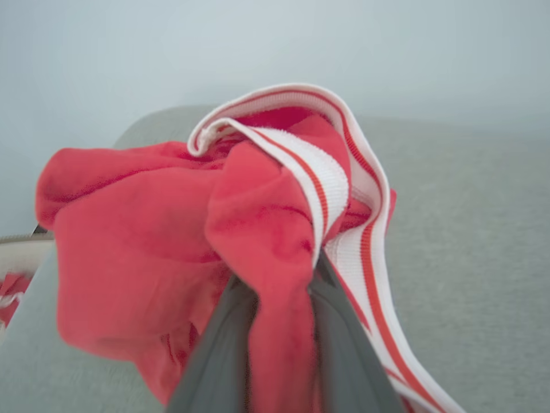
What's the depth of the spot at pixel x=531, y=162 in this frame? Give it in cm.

32.4 centimetres

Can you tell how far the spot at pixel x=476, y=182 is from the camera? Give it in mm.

302 millimetres

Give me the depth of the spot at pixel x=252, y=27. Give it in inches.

13.7 inches

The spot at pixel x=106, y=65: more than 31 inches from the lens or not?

no

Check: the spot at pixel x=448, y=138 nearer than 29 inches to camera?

yes

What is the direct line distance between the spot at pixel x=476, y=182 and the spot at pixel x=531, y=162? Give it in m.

0.097 metres

